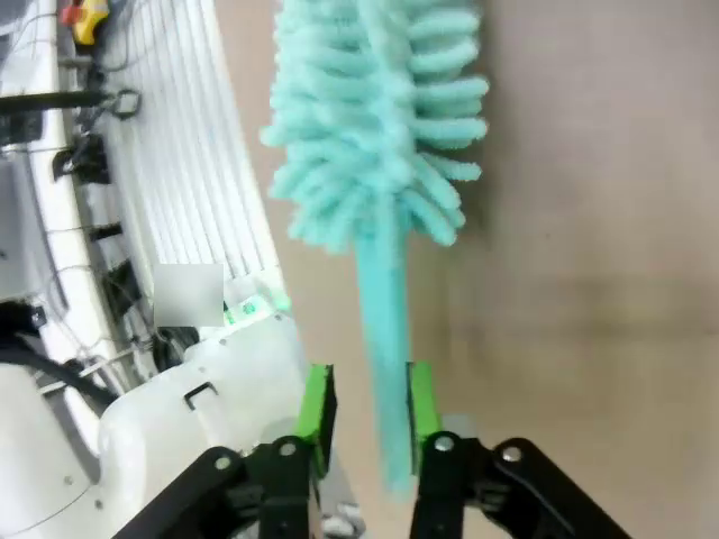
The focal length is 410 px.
Operator: Compute the depth of pixel <111, 380> in camera coordinates. Reply in plain English.
Robot: Close to 24.7 inches.
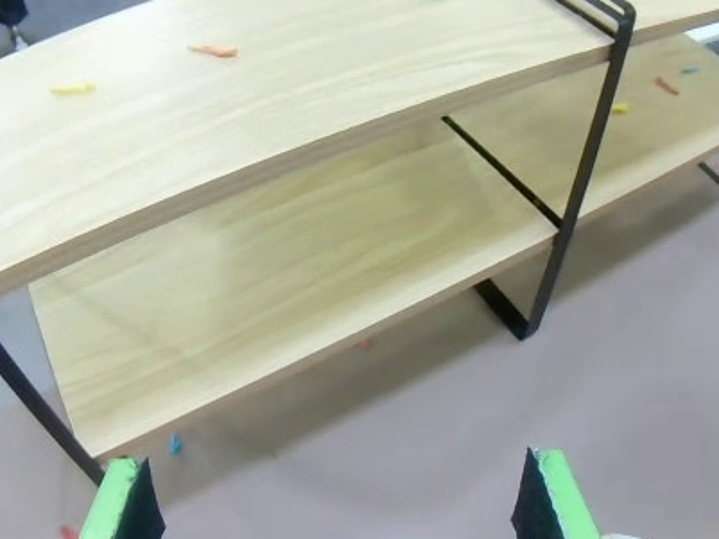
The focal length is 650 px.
Operator: Compute the depth of pixel <221, 287> in camera coordinates. Reply in plain English.
Robot: Close to 19.0 inches.
